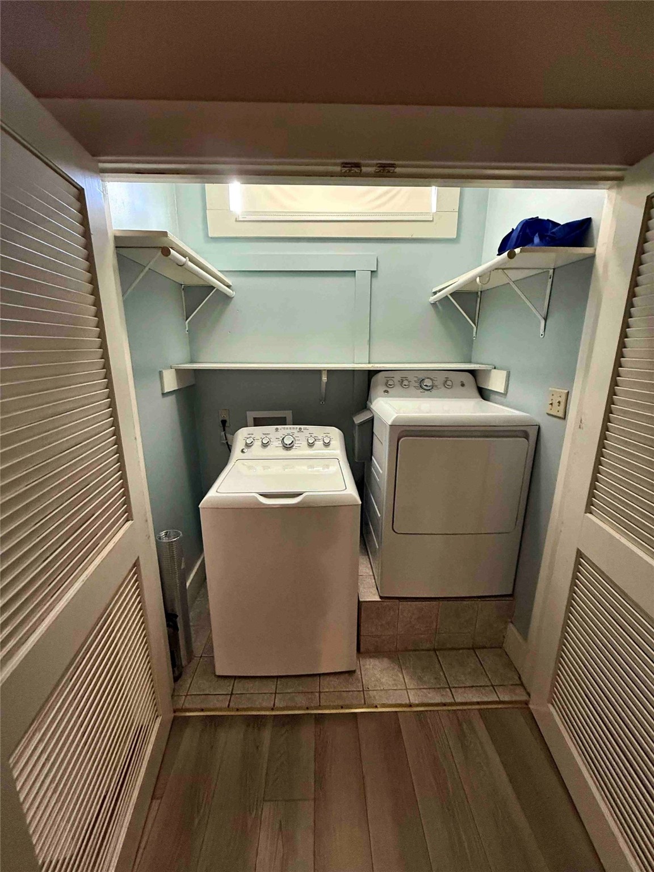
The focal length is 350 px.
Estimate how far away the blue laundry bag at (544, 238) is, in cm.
137.4
